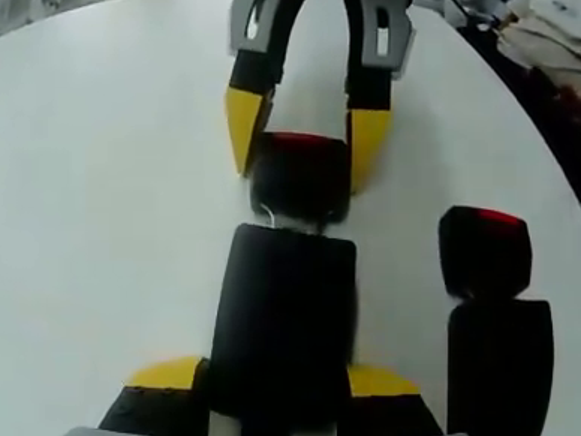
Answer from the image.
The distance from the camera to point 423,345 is 13.5 centimeters.
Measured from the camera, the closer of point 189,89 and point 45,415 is point 45,415.
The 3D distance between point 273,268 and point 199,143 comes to 11.8 centimeters.
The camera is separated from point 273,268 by 12.3 centimeters.
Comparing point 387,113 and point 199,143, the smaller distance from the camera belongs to point 387,113.
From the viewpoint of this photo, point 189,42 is 30.3 centimeters away.
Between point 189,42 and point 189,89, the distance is 10.9 centimeters.
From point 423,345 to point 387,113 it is 11.9 centimeters.
